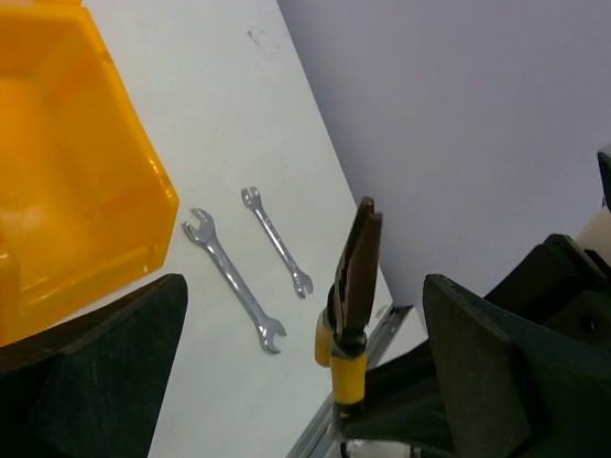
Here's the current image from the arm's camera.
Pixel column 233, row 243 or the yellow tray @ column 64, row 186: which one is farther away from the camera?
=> Pixel column 233, row 243.
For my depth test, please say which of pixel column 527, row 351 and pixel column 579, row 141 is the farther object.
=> Pixel column 579, row 141.
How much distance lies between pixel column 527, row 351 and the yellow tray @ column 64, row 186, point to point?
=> 32.3 cm.
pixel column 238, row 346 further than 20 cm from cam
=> Yes.
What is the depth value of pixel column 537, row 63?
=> 55.5 cm.
